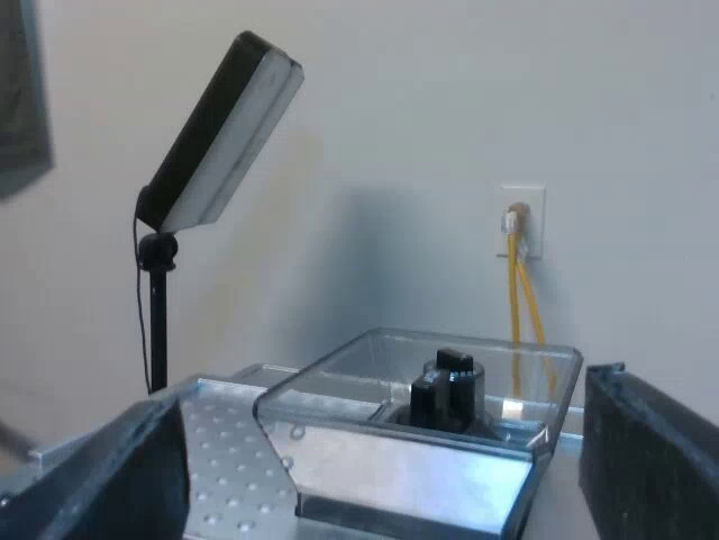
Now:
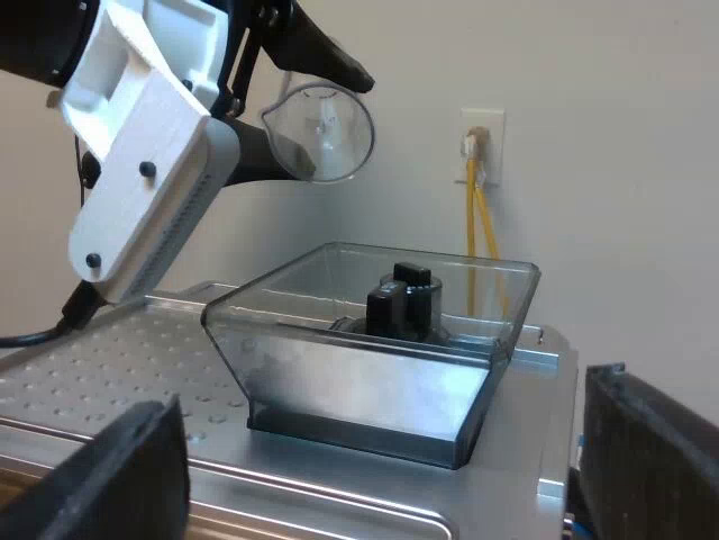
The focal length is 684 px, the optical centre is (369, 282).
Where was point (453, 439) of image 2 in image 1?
[499, 531]
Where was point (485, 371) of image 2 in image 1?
[528, 465]
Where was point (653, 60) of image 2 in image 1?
[691, 134]
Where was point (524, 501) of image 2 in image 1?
out of view
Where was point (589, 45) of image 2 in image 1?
[625, 122]
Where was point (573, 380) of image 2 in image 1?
hidden
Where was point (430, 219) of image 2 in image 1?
[473, 293]
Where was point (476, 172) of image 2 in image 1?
[518, 247]
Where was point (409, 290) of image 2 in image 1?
[452, 377]
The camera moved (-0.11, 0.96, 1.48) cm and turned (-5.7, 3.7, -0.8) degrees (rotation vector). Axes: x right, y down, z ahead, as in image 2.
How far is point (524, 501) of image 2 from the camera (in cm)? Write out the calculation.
In image 1: out of view, so can't triangulate
Depth by eye ≈ 26.4 cm
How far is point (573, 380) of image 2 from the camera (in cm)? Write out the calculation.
In image 1: hidden, so can't triangulate
Depth by eye ≈ 37.2 cm
